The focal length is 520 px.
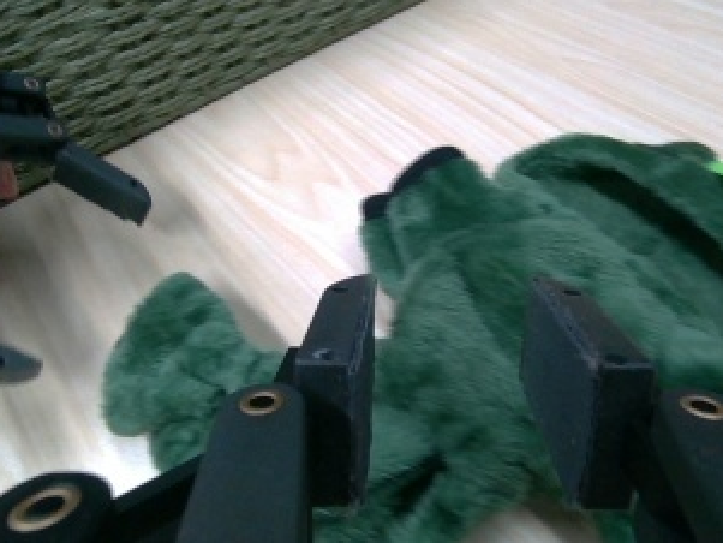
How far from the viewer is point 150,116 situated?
0.319m

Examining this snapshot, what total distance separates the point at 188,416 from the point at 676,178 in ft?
0.622

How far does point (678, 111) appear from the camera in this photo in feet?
0.866

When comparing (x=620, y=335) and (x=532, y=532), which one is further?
(x=532, y=532)

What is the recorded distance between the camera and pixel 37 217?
30.1cm

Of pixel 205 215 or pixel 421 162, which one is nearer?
pixel 421 162

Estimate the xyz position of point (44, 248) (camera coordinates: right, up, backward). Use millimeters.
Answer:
(-165, 12, -284)

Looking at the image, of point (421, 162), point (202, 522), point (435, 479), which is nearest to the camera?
point (202, 522)

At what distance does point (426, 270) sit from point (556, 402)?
0.099 metres

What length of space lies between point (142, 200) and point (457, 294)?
14.7 centimetres

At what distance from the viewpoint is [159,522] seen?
0.064m

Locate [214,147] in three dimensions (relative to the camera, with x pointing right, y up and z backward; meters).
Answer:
(-0.084, 0.072, -0.310)

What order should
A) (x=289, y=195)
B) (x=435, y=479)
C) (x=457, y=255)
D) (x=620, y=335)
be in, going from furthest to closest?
(x=289, y=195) > (x=457, y=255) > (x=435, y=479) > (x=620, y=335)

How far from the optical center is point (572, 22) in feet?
1.076

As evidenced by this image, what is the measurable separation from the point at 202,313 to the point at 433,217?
0.093 m

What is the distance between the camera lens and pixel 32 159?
231 mm

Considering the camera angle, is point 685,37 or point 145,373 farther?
point 685,37

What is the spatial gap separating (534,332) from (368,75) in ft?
0.895

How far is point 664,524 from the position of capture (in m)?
0.061

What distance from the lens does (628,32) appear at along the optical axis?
0.313 metres

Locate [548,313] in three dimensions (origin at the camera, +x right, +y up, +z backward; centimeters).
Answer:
(3.2, -0.7, -8.7)

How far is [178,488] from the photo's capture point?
6.6cm

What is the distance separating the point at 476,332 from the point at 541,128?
0.159 m
